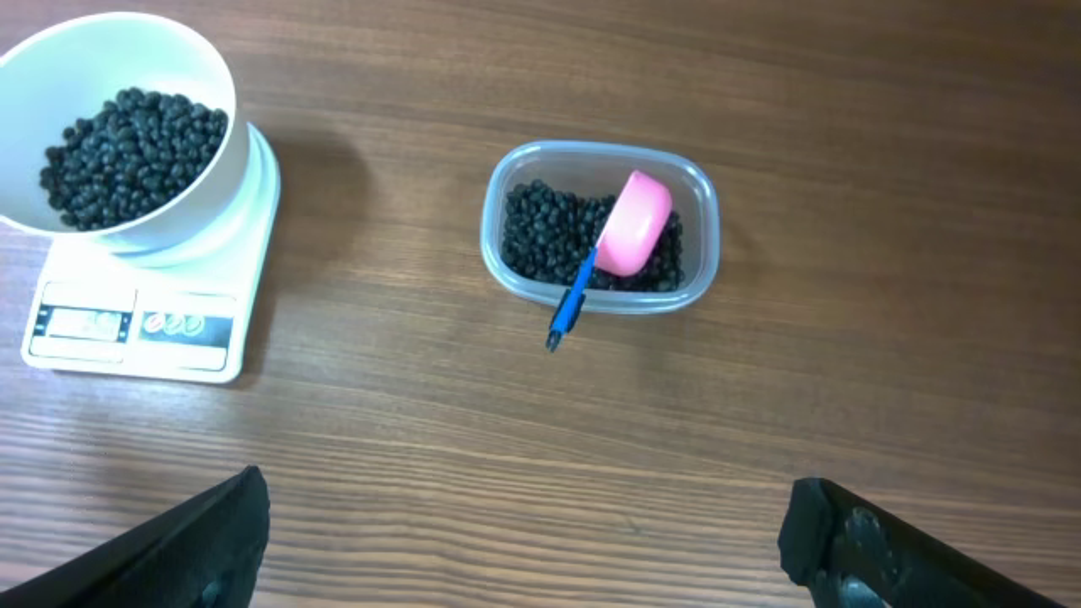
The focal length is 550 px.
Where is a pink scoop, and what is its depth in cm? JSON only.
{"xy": [635, 222], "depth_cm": 36.3}
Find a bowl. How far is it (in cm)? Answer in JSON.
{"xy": [583, 168], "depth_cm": 40.4}
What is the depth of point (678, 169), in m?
0.387
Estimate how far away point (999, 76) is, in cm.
51.9
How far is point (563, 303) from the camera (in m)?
0.323
